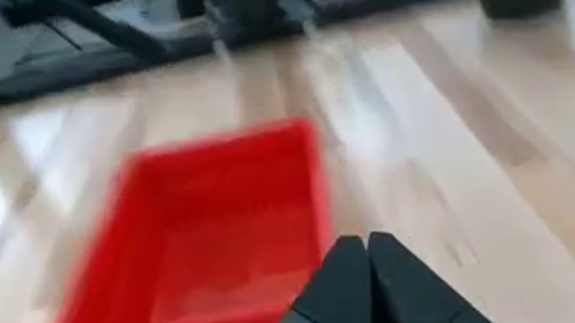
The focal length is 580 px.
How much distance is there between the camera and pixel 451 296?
8.0cm

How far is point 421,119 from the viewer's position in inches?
17.96

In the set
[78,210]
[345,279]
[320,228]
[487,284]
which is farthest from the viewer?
[78,210]

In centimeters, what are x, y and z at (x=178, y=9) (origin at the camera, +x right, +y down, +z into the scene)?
(-21.1, -29.5, 114.9)

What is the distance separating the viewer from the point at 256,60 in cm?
65.9

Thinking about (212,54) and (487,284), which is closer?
(487,284)

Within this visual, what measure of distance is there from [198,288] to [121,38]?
0.47m

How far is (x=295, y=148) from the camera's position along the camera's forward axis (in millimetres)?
339

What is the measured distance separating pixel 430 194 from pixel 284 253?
0.330ft

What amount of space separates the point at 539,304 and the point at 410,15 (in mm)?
462

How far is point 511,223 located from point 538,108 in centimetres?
13.8

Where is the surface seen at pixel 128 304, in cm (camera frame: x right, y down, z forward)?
(-7.9, 7.1, 29.2)

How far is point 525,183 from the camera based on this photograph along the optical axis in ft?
1.16

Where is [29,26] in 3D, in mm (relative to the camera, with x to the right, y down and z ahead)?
(-374, -197, 857)

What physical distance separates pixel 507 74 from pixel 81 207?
0.36 m

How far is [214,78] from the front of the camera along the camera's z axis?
638mm

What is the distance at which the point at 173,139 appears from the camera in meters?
0.53

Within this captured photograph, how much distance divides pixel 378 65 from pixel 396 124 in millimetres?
127

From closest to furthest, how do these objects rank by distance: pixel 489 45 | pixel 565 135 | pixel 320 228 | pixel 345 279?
pixel 345 279 → pixel 320 228 → pixel 565 135 → pixel 489 45

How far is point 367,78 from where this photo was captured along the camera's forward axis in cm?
54.7

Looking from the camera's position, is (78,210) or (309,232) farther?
(78,210)

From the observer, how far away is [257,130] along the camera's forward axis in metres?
0.34

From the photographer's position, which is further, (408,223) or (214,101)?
(214,101)
